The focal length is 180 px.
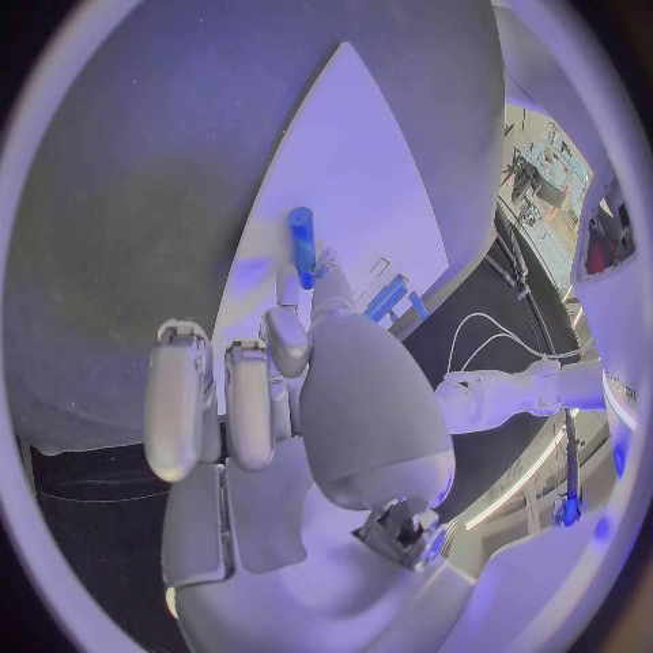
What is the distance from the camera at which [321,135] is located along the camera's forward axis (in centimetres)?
7.2

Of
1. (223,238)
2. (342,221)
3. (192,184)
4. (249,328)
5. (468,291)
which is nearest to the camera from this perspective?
(192,184)

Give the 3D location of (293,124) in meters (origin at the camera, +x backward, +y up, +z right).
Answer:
(-0.064, 0.074, -0.012)

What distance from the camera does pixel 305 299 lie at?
0.563 feet

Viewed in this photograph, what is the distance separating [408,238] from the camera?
17.5cm

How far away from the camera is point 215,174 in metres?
0.066

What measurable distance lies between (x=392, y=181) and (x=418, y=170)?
0.030m

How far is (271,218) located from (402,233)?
13.0cm

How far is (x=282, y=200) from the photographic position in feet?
0.293

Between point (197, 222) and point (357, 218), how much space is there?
10.3cm

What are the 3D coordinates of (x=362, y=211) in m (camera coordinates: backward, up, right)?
(-0.121, 0.066, 0.031)

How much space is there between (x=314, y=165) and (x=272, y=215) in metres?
0.032

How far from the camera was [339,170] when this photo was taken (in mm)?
91

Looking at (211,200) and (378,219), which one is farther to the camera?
(378,219)

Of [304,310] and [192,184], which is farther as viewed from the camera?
[304,310]

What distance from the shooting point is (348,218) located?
12.0cm

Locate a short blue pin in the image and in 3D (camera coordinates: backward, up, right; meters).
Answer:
(299, 244), at (-0.103, 0.038, -0.011)

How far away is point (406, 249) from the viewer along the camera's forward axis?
189mm
